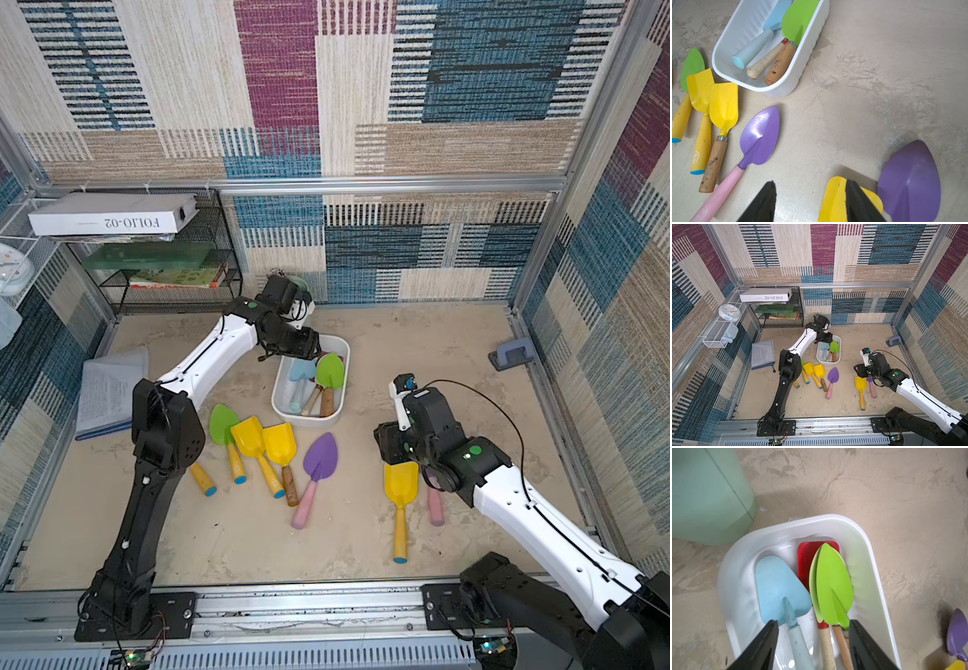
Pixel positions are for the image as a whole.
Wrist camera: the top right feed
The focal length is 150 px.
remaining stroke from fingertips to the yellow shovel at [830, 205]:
2.6 inches
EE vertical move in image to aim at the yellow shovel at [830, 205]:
down
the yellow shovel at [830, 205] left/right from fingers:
right by 1.2 inches
